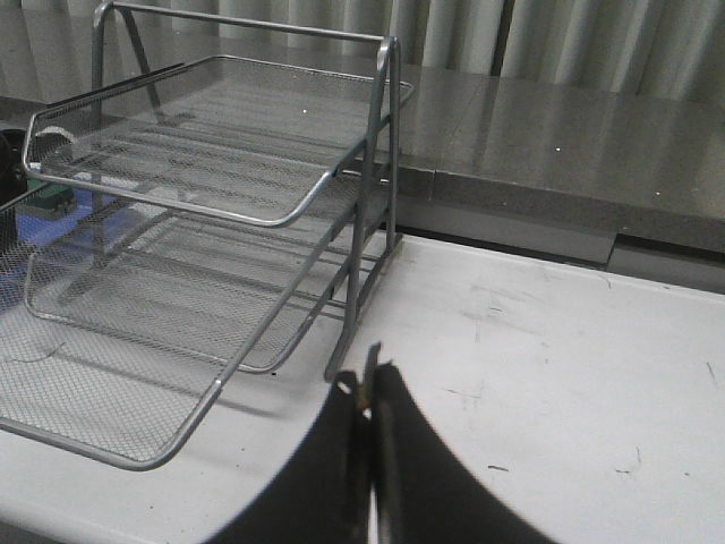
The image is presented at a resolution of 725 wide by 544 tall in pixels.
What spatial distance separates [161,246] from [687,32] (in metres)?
1.086

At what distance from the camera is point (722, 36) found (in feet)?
3.621

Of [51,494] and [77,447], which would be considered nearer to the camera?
[77,447]

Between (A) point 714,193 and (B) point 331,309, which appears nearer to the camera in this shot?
(B) point 331,309

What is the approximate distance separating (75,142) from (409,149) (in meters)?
0.406

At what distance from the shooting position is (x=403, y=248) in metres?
0.702

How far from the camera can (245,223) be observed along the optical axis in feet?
1.316

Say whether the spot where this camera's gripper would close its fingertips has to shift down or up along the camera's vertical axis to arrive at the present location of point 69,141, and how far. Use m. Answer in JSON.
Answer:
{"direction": "up", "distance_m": 0.135}

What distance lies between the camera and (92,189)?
42.8 cm

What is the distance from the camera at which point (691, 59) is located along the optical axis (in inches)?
44.11

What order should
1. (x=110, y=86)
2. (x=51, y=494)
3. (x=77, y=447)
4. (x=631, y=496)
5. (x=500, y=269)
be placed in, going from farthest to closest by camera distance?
(x=500, y=269)
(x=110, y=86)
(x=631, y=496)
(x=51, y=494)
(x=77, y=447)

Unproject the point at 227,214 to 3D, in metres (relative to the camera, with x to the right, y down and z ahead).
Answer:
(-0.096, -0.032, 0.406)

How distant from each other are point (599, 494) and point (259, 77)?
1.888 feet

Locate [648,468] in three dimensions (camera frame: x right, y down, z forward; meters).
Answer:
(0.222, 0.161, 0.432)

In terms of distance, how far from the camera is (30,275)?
0.493 metres

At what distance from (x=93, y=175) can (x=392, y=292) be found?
31.7 cm

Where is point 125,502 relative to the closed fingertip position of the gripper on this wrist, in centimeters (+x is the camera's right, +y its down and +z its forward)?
(-15.9, 13.0, 25.9)

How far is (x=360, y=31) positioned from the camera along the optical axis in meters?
1.286

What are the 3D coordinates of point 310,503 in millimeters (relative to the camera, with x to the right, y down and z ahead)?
(-6, 30, 69)

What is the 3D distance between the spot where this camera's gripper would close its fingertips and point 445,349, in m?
0.432

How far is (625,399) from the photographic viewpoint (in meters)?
0.497

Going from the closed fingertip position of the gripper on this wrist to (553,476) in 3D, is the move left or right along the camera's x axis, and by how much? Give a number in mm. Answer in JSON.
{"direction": "right", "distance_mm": 142}

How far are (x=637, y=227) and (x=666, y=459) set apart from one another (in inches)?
11.57

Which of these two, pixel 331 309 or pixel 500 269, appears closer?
pixel 331 309

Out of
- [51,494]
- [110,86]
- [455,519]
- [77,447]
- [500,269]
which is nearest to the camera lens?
[455,519]

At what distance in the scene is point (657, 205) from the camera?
63.9 centimetres

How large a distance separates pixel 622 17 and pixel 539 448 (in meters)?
1.028
